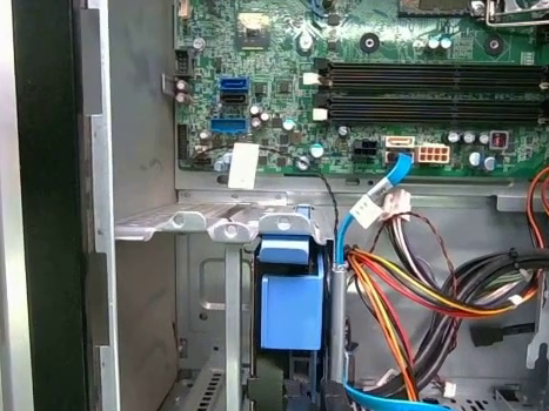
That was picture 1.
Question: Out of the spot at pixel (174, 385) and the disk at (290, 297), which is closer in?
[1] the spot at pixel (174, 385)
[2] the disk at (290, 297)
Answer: [2] the disk at (290, 297)

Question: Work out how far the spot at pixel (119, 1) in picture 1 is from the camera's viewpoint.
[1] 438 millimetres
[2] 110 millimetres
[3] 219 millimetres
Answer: [3] 219 millimetres

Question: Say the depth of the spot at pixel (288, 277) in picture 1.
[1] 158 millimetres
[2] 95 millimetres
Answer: [1] 158 millimetres

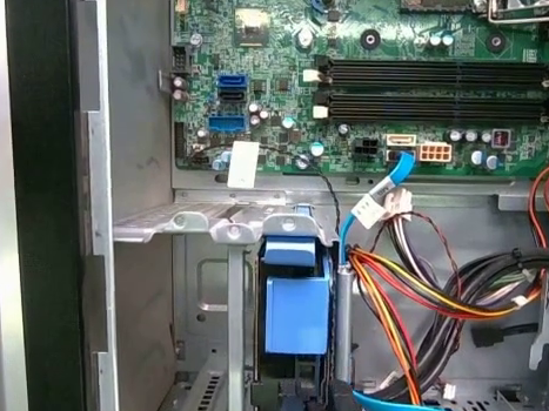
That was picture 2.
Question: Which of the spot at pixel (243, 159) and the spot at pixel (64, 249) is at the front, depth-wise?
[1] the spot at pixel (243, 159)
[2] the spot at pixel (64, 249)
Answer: [2] the spot at pixel (64, 249)

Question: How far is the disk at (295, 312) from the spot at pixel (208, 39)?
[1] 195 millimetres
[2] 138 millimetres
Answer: [1] 195 millimetres

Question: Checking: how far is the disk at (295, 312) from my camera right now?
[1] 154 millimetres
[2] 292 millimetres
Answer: [1] 154 millimetres

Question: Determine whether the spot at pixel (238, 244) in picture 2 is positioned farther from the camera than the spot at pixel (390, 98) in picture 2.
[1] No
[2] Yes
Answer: [1] No

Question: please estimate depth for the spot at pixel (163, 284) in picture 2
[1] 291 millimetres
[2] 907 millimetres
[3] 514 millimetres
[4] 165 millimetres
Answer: [1] 291 millimetres

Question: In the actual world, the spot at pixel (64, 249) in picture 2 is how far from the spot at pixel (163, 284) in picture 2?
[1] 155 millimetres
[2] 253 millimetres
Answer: [1] 155 millimetres

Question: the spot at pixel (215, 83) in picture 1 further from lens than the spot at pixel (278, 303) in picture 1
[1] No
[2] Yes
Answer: [2] Yes

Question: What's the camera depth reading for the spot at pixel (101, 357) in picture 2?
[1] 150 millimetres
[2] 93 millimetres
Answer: [1] 150 millimetres

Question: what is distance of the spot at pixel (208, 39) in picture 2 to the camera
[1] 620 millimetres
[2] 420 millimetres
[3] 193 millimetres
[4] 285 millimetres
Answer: [4] 285 millimetres

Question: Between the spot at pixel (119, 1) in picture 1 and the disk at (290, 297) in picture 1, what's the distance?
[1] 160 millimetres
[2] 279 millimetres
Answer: [1] 160 millimetres

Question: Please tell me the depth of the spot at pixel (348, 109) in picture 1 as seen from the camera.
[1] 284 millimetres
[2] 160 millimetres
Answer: [1] 284 millimetres

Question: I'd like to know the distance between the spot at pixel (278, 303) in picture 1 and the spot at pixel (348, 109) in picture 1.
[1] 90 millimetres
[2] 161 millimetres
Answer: [2] 161 millimetres

